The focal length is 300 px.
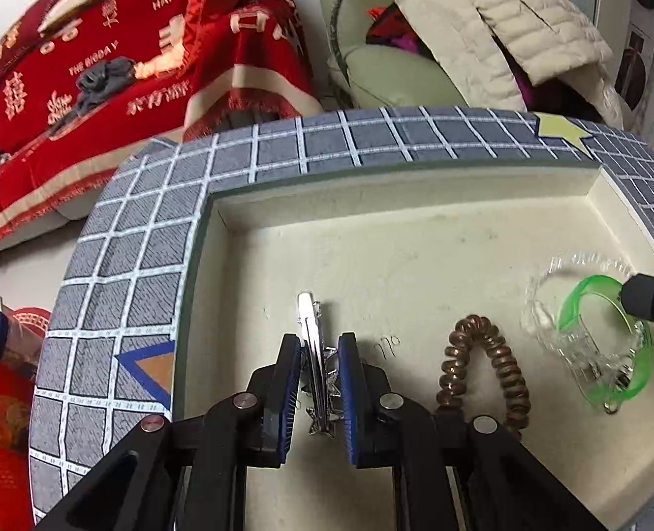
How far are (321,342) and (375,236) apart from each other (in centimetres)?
7.0

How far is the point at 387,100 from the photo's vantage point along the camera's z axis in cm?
44.3

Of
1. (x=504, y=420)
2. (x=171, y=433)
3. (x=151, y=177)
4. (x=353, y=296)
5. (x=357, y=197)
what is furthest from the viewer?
(x=151, y=177)

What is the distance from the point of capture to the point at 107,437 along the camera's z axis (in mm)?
107

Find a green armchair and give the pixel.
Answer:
(390, 72)

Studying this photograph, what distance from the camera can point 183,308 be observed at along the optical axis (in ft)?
0.374

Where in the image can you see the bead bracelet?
(536,317)

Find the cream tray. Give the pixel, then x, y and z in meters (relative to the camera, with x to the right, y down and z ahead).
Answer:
[415, 185], at (0.051, -0.046, 0.165)

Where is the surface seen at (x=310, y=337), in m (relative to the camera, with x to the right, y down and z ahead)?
(-0.007, 0.031, 0.127)

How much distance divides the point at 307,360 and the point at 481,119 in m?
0.269

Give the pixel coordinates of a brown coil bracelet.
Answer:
(479,367)

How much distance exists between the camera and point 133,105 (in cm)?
64.8

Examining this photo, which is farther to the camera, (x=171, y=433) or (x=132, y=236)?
(x=132, y=236)

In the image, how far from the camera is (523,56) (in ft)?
1.138

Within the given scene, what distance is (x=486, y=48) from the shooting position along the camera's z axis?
1.245 ft

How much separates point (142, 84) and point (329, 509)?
3.668 ft

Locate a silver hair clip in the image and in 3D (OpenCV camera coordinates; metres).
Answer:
(312,337), at (-0.006, 0.031, 0.127)

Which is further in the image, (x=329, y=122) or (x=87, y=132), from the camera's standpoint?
(x=87, y=132)

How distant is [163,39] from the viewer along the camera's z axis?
83.5cm

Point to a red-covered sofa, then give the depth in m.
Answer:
(95, 67), 0.710 m

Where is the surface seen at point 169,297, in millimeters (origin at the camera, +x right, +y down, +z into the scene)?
(-90, 18, 157)

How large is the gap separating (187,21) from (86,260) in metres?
0.862

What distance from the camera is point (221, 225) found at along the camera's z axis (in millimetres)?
159
